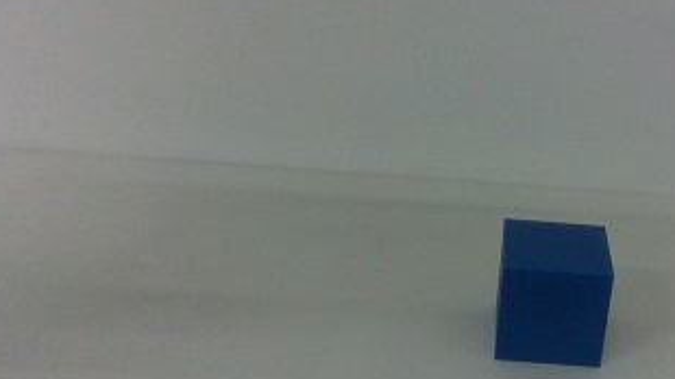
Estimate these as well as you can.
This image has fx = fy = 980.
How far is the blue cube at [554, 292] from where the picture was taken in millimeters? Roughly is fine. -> Roughly 432 mm
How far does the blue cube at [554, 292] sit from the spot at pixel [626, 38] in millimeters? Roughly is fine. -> Roughly 233 mm
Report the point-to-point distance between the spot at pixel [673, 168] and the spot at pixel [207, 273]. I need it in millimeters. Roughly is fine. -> Roughly 310 mm
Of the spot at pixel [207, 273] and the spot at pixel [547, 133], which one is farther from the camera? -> The spot at pixel [547, 133]
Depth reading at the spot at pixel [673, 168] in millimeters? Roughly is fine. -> Roughly 629 mm
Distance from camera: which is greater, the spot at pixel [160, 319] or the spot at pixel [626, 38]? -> The spot at pixel [626, 38]
